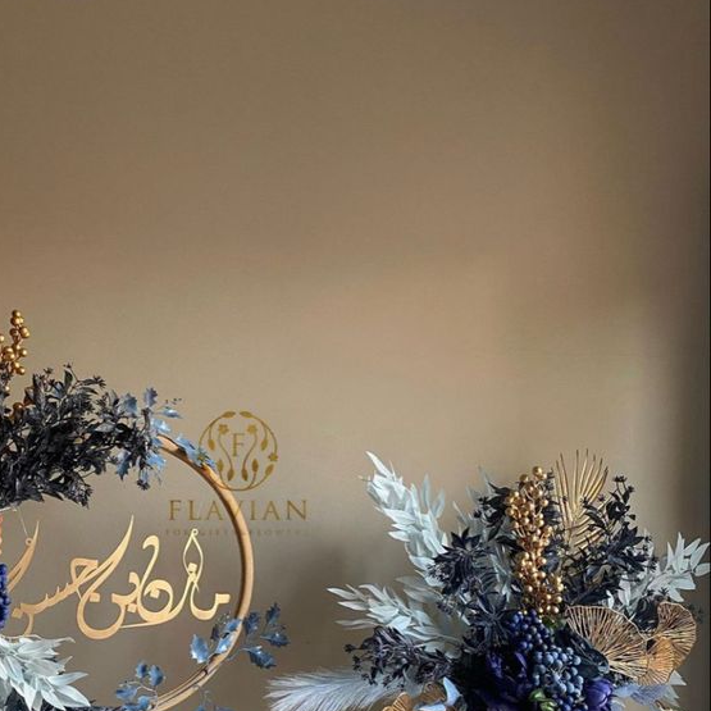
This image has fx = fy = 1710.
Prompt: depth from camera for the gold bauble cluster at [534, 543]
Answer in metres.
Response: 1.99m.

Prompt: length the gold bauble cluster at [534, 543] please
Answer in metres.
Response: 0.17m.

